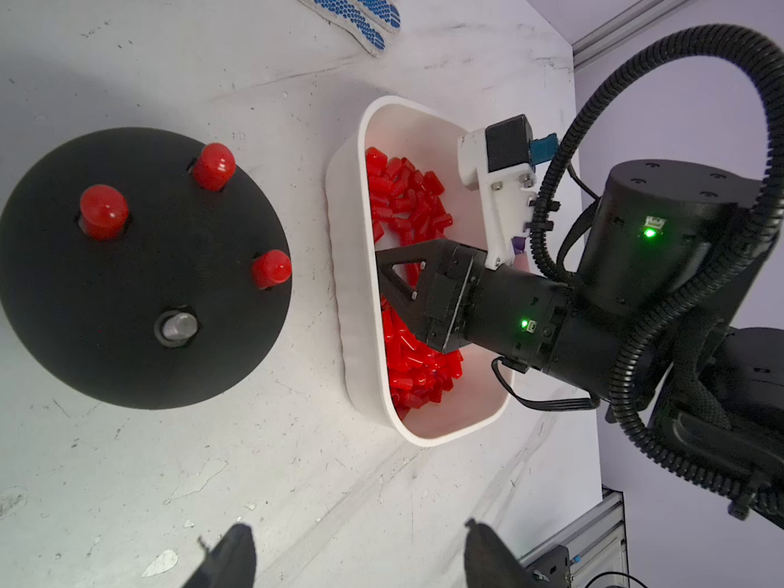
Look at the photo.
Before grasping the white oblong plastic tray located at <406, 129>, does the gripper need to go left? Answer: nope
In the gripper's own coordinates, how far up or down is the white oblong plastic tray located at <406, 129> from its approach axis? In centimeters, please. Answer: up 8.6cm
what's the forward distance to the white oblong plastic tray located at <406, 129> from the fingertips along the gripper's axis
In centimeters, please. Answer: 29.4cm
